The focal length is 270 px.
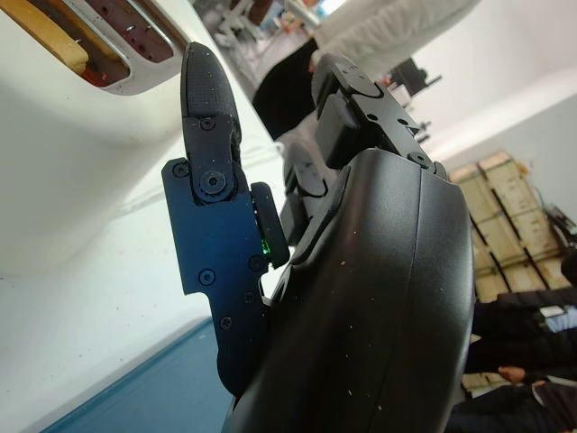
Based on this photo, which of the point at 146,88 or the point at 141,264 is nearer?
the point at 146,88

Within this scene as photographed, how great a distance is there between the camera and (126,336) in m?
0.209

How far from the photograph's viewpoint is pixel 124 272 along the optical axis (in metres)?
0.229

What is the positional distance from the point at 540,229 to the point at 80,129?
3.261 metres

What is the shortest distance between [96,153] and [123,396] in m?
0.181

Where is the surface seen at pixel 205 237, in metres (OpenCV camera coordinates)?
(-0.019, 0.007, 0.072)

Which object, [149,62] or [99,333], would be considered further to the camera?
[99,333]

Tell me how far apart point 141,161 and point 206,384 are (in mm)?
208

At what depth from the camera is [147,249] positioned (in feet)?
0.829

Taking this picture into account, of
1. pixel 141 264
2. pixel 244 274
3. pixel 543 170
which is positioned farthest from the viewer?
pixel 543 170

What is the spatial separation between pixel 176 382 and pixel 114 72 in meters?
0.224

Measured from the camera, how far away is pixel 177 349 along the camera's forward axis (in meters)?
0.231

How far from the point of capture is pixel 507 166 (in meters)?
2.444

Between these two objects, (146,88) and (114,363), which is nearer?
(146,88)

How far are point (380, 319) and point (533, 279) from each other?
3301 mm

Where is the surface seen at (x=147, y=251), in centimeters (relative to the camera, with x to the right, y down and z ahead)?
(-12.2, 3.7, 25.2)

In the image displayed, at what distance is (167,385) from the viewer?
0.700 feet

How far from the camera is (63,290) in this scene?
0.624 feet

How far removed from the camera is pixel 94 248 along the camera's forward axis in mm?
218

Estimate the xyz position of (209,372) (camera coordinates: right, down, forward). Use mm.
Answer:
(-62, 144, 243)

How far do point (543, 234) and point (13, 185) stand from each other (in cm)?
329.2

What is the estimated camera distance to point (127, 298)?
22.2 cm

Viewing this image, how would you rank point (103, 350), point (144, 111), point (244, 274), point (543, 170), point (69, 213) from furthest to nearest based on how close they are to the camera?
point (543, 170) > point (103, 350) > point (69, 213) > point (144, 111) > point (244, 274)
